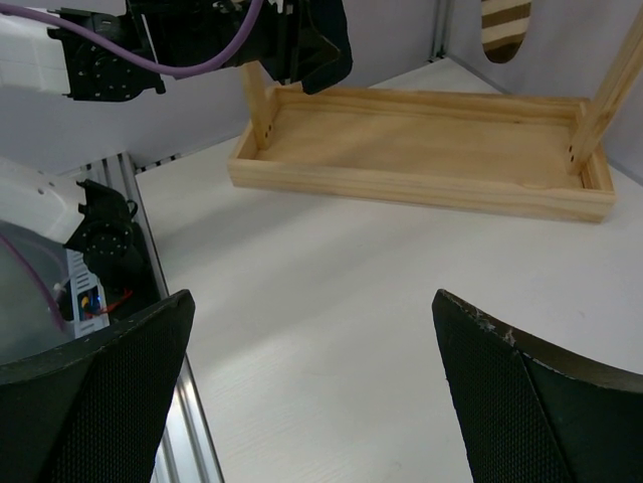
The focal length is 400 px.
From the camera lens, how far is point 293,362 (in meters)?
0.478

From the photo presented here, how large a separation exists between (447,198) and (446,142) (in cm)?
15.2

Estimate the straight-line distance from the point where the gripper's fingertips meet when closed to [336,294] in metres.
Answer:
0.385

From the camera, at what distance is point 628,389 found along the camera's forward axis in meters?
0.062

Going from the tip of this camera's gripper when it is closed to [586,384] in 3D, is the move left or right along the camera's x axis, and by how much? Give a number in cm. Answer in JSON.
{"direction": "right", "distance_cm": 5.0}

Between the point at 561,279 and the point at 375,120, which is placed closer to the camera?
the point at 561,279

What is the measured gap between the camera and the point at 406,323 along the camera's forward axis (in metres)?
0.495

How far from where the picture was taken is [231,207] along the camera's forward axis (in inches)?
25.48

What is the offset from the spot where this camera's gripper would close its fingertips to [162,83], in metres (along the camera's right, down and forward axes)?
(-0.148, -0.174, 0.222)

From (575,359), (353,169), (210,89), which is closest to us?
(575,359)

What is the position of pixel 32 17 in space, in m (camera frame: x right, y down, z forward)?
(-0.236, -0.185, 0.318)

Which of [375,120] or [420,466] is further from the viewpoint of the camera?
[375,120]

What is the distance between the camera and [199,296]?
548 millimetres

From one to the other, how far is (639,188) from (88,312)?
0.831 metres

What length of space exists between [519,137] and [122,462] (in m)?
0.742

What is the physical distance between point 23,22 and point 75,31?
3.9 cm

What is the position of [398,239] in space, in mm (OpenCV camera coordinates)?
(112, -7, 576)

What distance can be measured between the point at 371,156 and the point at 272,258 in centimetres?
25.7

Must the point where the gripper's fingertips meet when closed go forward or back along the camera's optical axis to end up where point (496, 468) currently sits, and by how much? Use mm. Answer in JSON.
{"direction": "back", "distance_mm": 50}

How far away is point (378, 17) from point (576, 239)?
1.899 ft

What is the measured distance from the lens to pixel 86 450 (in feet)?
0.266

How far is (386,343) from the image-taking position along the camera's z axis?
1.582ft

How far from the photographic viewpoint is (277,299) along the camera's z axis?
53.4 cm

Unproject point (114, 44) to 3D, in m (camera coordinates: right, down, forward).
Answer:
(-0.175, -0.169, 0.329)

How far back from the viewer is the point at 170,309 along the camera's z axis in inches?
4.98

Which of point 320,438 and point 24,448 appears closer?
point 24,448

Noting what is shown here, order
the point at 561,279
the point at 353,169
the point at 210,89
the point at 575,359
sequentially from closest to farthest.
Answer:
the point at 575,359
the point at 561,279
the point at 353,169
the point at 210,89
